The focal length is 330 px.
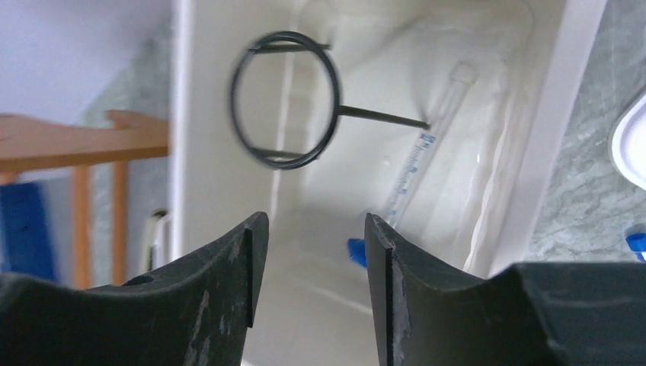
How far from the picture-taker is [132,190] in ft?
1.55

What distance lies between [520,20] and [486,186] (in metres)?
0.13

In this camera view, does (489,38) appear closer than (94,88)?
Yes

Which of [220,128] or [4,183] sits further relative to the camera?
[4,183]

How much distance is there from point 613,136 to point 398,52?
0.17 meters

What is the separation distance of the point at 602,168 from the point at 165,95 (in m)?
0.47

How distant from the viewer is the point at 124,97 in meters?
0.47

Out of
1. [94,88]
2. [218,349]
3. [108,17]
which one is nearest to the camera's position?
[218,349]

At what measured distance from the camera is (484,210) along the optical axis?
276 millimetres

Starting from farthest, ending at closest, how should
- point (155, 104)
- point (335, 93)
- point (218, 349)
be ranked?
point (155, 104), point (335, 93), point (218, 349)

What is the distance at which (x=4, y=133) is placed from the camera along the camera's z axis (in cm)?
26.4

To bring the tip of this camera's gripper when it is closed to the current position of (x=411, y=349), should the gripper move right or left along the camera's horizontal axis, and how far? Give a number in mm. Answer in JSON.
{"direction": "right", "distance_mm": 23}

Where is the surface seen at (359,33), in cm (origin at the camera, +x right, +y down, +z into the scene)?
(2.7, -13.3, 29.8)

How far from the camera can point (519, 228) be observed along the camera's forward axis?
137mm

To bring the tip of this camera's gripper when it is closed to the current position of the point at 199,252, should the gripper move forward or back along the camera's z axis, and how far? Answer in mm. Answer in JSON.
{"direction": "back", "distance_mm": 49}

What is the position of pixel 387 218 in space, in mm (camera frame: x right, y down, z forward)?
(55, 35, 314)

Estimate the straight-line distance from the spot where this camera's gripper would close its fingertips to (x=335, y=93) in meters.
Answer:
0.08

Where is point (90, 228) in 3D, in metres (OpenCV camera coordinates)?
(-0.201, 0.040, 0.276)

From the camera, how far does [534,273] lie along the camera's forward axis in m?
0.04

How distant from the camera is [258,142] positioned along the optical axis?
0.974 ft

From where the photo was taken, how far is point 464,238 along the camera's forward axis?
0.941ft

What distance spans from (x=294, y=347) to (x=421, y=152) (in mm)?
187

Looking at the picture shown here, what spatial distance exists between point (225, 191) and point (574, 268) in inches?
10.71

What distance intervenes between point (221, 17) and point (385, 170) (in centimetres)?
18.2

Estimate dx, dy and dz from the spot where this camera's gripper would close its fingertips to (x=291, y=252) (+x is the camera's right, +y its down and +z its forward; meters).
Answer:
(-0.034, 0.057, 0.201)

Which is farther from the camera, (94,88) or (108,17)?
(94,88)

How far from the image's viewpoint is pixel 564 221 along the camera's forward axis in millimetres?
251
